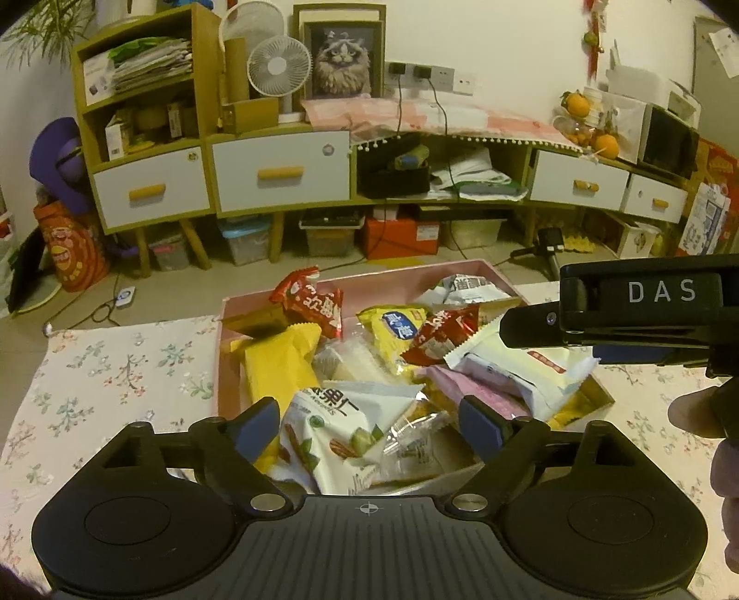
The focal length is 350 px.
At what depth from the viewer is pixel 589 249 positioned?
3.797ft

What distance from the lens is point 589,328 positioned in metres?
0.088

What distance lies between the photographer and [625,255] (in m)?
1.152

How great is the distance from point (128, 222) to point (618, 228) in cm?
178.6

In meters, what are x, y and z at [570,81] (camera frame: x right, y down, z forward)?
(0.795, -0.950, 0.955)

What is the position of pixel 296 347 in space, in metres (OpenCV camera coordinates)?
(-0.051, 0.019, 0.233)

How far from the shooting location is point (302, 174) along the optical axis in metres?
0.841

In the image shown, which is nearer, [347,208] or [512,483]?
[512,483]

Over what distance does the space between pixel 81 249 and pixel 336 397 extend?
4.002ft

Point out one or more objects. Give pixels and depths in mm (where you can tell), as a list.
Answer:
- clear crinkly wrapper [410, 438]
- pink box [220, 369]: 215 mm
- red packet [311, 304]: 266 mm
- floral cloth [115, 378]: 253 mm

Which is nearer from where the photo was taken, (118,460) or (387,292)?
(118,460)

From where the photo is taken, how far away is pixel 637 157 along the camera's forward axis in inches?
34.72

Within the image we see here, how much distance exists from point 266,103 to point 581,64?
123.1cm

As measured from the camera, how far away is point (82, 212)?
781 mm

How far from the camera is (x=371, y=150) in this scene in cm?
82.7

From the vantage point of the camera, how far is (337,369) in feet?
0.781

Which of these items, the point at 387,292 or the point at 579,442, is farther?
the point at 387,292

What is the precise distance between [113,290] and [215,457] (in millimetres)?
1152
